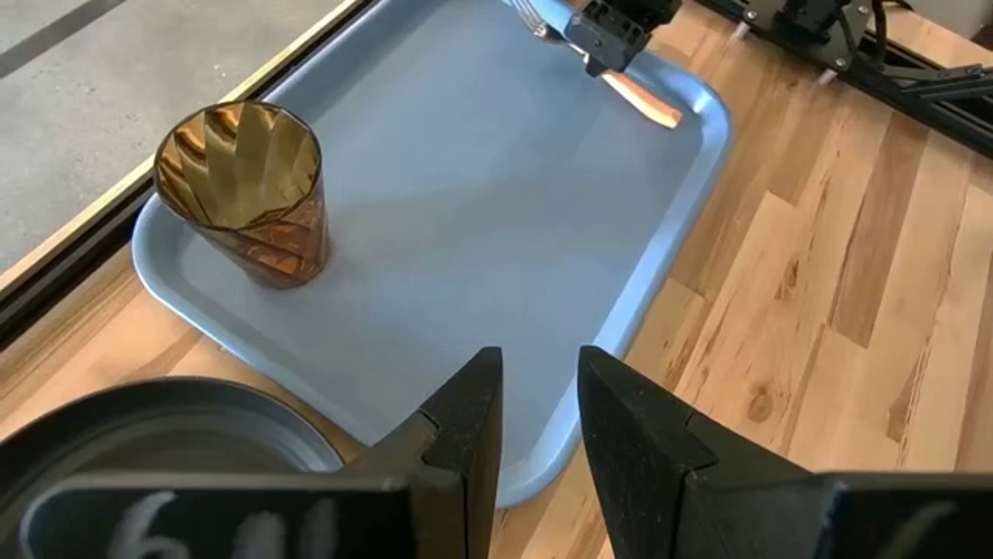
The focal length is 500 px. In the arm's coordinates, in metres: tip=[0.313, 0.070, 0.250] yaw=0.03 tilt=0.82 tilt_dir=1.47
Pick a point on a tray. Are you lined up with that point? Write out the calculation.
Tray: pixel (515, 193)
Where the gripper would land if lowered straight down: (466, 481)
Offset right in the picture ≈ 0.036 m
Offset up in the picture ≈ 0.234 m
Picture right, in the arm's axes = (cos(yaw), sin(yaw)) = (cos(0.03), sin(0.03)) = (1.000, 0.030)
Picture up, in the arm's axes = (-sin(yaw), cos(yaw)) = (-0.030, 1.000)
Move = offset right × picture right + offset up × picture up = 0.036 × (1.000, 0.030) + 0.234 × (-0.030, 1.000) = (0.029, 0.235) m
Goal = tip + move = (0.313, 0.070) + (0.029, 0.235) = (0.342, 0.305) m
Length of the move = √(0.029² + 0.235²) = 0.237 m
Lined up (within 0.02 m)? 0.237 ≥ 0.02, so no
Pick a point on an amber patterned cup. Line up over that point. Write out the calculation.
Amber patterned cup: pixel (236, 173)
Where the gripper would land if lowered straight down: (466, 481)
Offset right in the picture ≈ -0.161 m
Offset up in the picture ≈ 0.178 m
Picture right, in the arm's axes = (cos(yaw), sin(yaw)) = (cos(0.03), sin(0.03)) = (1.000, 0.030)
Picture up, in the arm's axes = (-sin(yaw), cos(yaw)) = (-0.030, 1.000)
Move = offset right × picture right + offset up × picture up = -0.161 × (1.000, 0.030) + 0.178 × (-0.030, 1.000) = (-0.166, 0.173) m
Goal = tip + move = (0.313, 0.070) + (-0.166, 0.173) = (0.147, 0.243) m
Length of the move = √((-0.166)² + 0.173²) = 0.240 m
Lined up before the move (within 0.02 m)? 0.240 ≥ 0.02, so no
